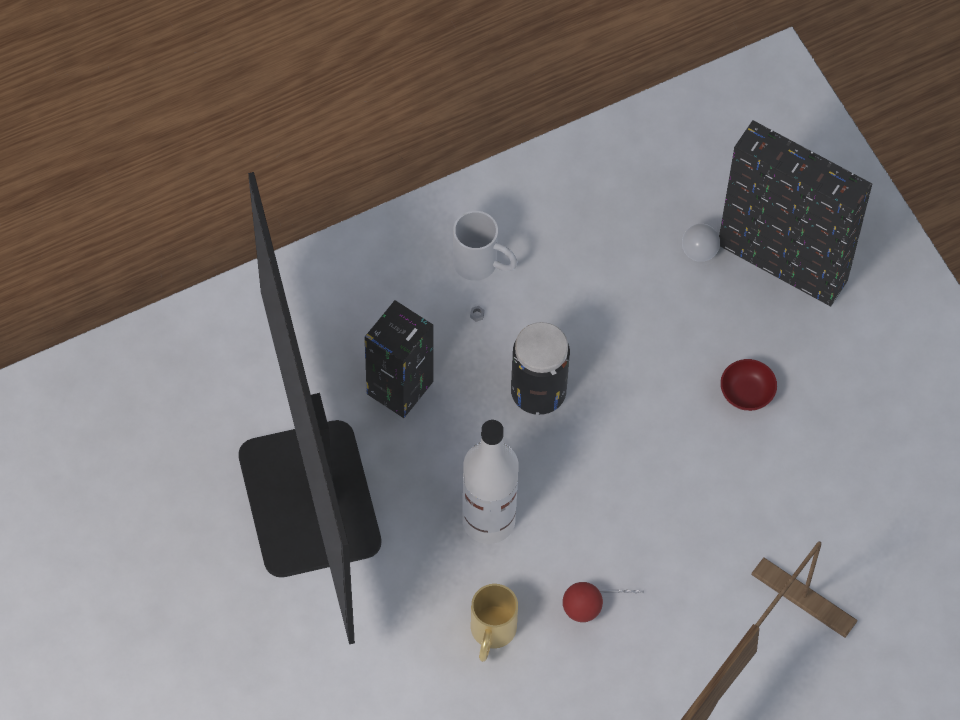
(1) What is the distance between the camera and the mug at (x=493, y=617) (m)?
Solution: 4.40
(2) How far off is the bottle at (x=490, y=487) from whoever took this picture (m)?
Solution: 4.28
(3) For the log: distance between the mug at (x=493, y=617) and the monitor at (x=301, y=465) (m)?
Solution: 0.36
(4) Need depth of the jar at (x=540, y=368) from the camera. Answer in m.
Solution: 4.41
(5) Guess how far the spot at (x=350, y=474) is from the lens. Answer in m.
Solution: 4.49
(6) distance camera the monitor at (x=301, y=465)
Answer in m.
Solution: 4.49
(7) From the camera's point of view, which is nearer: the spot at (x=920, y=558) or the spot at (x=495, y=146)?
Solution: spot at (x=920, y=558)
(8) From where this photo was taken, how far away is the spot at (x=525, y=342) (m)?
Solution: 4.43
